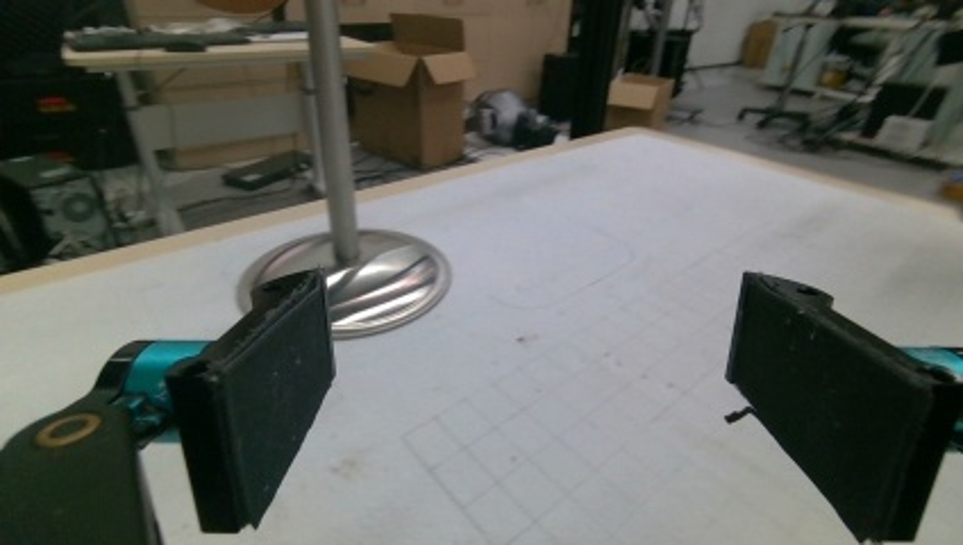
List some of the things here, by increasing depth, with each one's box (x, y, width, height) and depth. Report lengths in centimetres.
white desk: [0, 132, 963, 413], 27.3 cm
silver metal stand: [241, 0, 211, 338], 34.3 cm
black computer tower: [0, 157, 116, 109], 127.6 cm
white desk: [61, 41, 262, 193], 165.9 cm
silver metal stand: [116, 70, 68, 164], 169.3 cm
silver metal stand: [300, 59, 27, 136], 185.2 cm
brown cardboard box: [345, 14, 130, 154], 227.0 cm
brown cardboard box: [604, 73, 71, 56], 265.2 cm
black computer tower: [538, 52, 41, 68], 320.9 cm
silver metal stand: [650, 0, 22, 77], 341.2 cm
brown cardboard box: [743, 20, 36, 48], 535.9 cm

